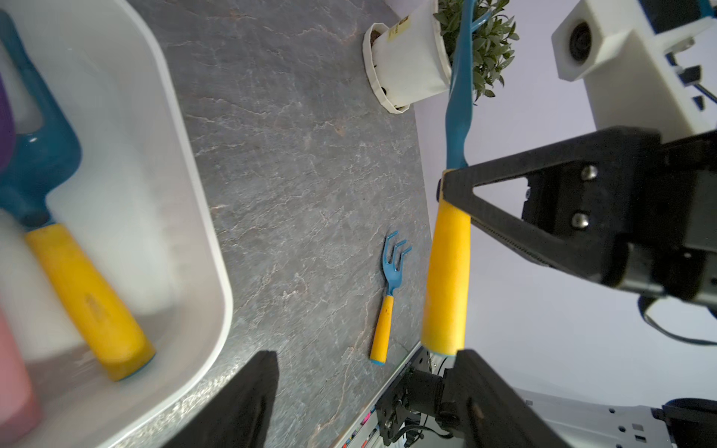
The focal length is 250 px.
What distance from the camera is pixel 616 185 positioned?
0.099m

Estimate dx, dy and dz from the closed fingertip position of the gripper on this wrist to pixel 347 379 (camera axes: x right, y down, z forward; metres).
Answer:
(-0.020, 0.160, 0.261)

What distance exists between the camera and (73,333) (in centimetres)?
16.4

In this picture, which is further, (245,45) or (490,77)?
(490,77)

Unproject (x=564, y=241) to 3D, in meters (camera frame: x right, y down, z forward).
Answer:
(0.089, 0.009, 0.111)

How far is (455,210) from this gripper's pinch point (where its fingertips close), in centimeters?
8.1

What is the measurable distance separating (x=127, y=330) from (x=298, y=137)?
0.247m

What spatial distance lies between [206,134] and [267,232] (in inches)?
4.25

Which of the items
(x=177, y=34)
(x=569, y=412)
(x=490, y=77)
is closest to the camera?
(x=177, y=34)

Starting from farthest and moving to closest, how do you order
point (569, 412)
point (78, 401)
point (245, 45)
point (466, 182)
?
point (569, 412)
point (245, 45)
point (78, 401)
point (466, 182)

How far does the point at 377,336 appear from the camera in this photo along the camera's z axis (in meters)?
0.404

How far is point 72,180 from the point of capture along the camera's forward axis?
170 millimetres

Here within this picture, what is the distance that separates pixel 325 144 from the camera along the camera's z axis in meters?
0.368

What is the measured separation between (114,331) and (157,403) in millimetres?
53

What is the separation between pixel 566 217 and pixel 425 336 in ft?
0.279

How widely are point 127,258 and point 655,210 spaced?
30.0cm

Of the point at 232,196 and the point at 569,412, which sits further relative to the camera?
the point at 569,412

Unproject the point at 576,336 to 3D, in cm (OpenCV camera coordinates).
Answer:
(49.1, 24.8, 57.3)

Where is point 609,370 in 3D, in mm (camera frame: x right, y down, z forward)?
(547, 309, 555)

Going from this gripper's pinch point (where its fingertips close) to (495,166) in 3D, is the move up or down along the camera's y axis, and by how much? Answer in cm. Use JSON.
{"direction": "up", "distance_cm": 7.5}

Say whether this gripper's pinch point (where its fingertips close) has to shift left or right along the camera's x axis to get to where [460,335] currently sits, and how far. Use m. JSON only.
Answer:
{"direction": "right", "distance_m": 0.049}

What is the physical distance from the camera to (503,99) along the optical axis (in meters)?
0.568

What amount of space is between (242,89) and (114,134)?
12.7cm

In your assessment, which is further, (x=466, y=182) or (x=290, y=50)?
(x=290, y=50)

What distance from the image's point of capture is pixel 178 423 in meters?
0.204

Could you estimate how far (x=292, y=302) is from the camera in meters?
0.298

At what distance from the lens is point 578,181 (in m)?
0.111
